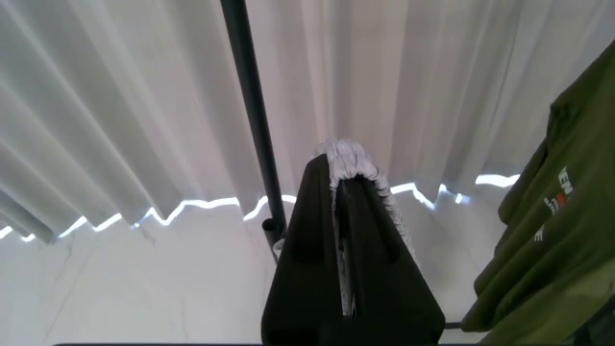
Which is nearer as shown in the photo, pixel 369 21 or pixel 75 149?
pixel 369 21

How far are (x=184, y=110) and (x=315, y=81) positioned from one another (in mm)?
487

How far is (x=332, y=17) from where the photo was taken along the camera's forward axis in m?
0.911

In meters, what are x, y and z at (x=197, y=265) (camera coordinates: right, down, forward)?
(-0.447, 0.380, 1.291)

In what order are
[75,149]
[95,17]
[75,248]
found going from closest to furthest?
[95,17] → [75,149] → [75,248]

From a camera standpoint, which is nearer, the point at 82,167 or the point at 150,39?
the point at 150,39

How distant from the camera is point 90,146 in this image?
45.89 inches

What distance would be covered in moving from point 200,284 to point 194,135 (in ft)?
1.931

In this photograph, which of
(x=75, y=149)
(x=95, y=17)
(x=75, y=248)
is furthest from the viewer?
(x=75, y=248)

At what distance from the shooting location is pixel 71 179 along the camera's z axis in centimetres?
128.8

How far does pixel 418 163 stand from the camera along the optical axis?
135.5cm

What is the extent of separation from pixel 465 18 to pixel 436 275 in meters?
0.882

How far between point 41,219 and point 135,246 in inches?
18.26

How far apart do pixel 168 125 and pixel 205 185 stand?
35.0 cm

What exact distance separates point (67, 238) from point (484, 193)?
1945mm

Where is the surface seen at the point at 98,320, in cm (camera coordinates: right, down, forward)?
(-78.5, 55.6, 117.0)

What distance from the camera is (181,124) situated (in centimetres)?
118.2

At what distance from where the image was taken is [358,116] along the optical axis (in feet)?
3.859

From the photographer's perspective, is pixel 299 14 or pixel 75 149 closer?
pixel 299 14

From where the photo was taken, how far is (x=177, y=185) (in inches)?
56.53

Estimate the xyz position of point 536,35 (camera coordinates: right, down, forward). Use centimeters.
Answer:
(67.8, -40.8, 90.2)

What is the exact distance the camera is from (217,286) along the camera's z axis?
4.001 ft

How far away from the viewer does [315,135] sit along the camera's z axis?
48.40 inches
